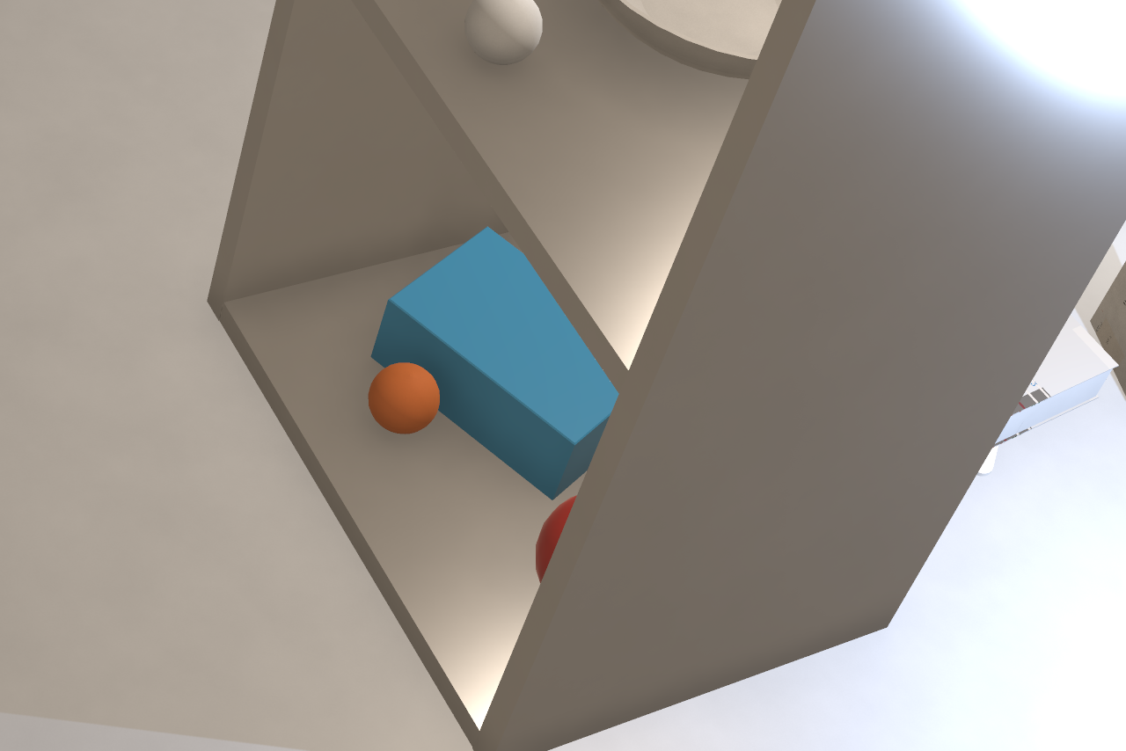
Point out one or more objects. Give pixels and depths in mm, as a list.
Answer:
- box (502, 360): 1594 mm

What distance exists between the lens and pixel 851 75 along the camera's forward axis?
44.33 inches

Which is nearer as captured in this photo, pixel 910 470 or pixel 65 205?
pixel 910 470

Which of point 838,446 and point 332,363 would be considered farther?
point 332,363

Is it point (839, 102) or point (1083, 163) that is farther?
point (1083, 163)

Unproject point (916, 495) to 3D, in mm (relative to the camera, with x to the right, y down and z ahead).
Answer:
(197, 67, 1499)

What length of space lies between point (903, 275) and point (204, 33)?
0.69 meters

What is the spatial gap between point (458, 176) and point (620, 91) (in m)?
0.30

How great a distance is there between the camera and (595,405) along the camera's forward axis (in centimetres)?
158.9

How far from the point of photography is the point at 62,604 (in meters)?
1.49

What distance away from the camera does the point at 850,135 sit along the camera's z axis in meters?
1.16

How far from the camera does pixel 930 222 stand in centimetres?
126.2

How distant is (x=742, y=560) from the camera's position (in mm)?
1446

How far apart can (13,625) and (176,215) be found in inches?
13.25

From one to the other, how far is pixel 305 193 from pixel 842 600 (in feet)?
1.31

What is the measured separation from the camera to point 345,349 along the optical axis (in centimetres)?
164.3

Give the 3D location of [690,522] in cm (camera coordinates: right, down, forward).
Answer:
(6.6, 7.6, 137.7)

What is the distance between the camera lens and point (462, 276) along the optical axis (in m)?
1.63
